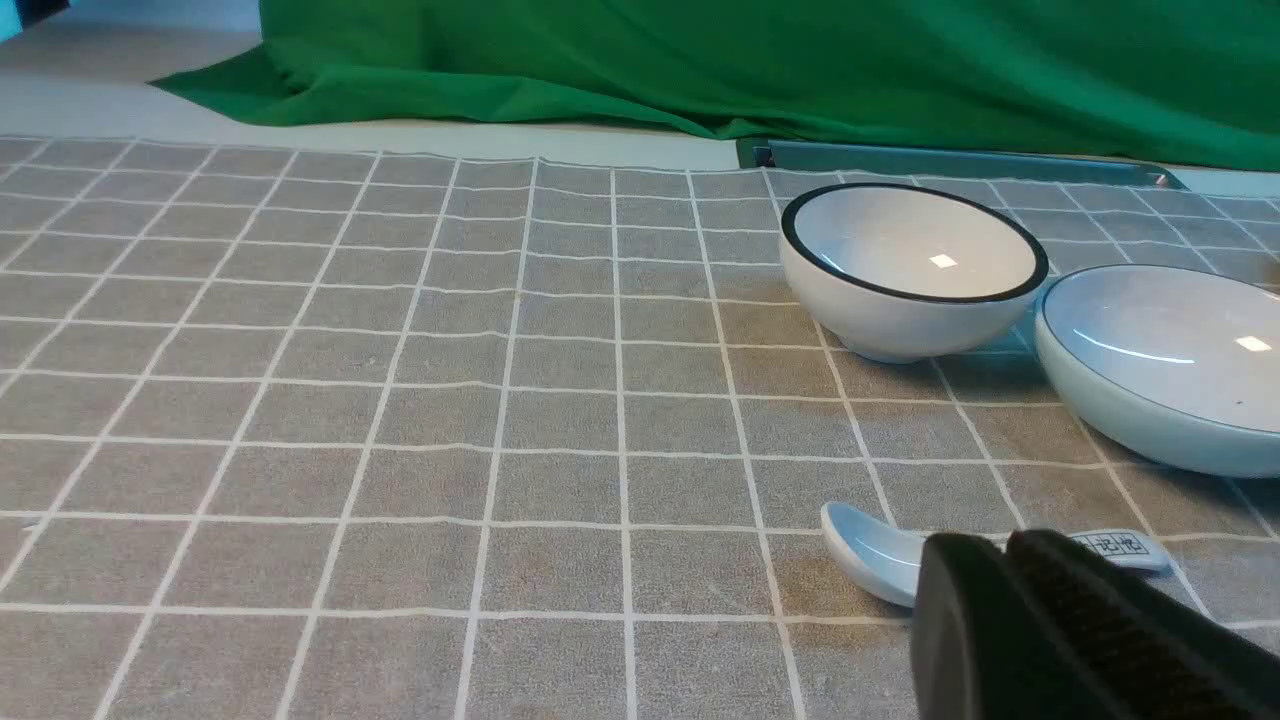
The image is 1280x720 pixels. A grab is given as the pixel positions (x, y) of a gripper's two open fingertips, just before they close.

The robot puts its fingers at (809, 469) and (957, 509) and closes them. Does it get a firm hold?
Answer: No

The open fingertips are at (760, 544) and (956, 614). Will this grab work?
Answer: Yes

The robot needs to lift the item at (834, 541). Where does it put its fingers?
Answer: [[780, 539], [942, 594]]

